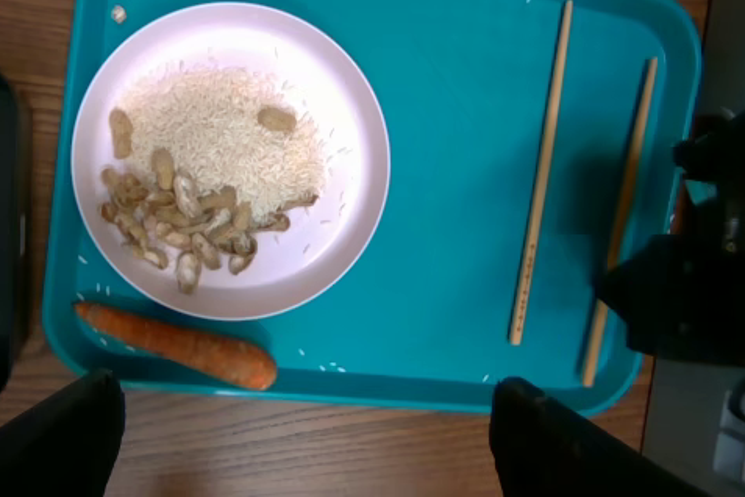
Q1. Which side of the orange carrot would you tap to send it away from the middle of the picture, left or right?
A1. right

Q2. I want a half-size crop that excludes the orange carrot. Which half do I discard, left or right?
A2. left

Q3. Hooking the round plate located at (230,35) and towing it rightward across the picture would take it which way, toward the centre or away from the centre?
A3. toward the centre

